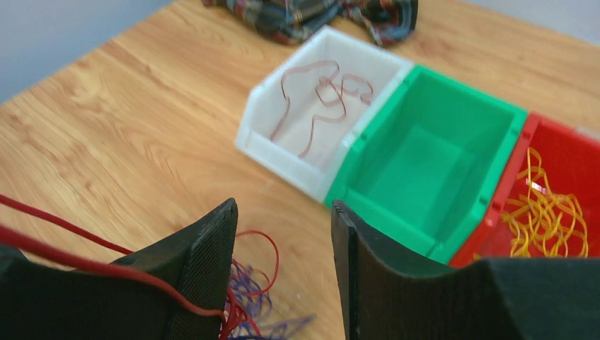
* **the red plastic bin seen at (567,149) distance from fingertips:** 12 inches
* **the white bin seen at (336,60) forward separation from the gripper tips along the gripper's axis:** 11 inches
* **the white bin seen at (336,60) L/R of the jaws:** Right
